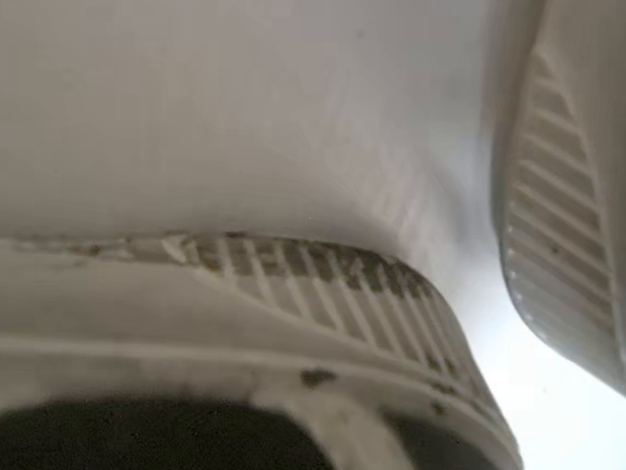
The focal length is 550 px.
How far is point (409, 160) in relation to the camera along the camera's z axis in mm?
109

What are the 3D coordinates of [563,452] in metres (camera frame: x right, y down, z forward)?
(0.084, 0.067, 0.188)

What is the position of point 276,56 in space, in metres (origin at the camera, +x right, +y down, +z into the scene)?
(-0.006, -0.027, 0.087)

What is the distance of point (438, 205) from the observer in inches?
4.64

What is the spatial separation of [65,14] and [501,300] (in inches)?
4.47

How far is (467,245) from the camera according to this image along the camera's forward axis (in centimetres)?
12.7

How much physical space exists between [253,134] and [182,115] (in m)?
0.01

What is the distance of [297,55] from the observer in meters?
0.09

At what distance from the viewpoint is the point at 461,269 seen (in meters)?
0.13

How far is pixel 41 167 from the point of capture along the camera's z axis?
0.08m

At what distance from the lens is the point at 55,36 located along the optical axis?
0.245 feet

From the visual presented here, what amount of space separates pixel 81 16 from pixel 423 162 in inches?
2.60

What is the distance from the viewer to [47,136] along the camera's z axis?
81 millimetres

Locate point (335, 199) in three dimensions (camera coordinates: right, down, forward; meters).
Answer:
(0.005, -0.007, 0.107)

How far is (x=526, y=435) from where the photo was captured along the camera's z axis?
175 mm
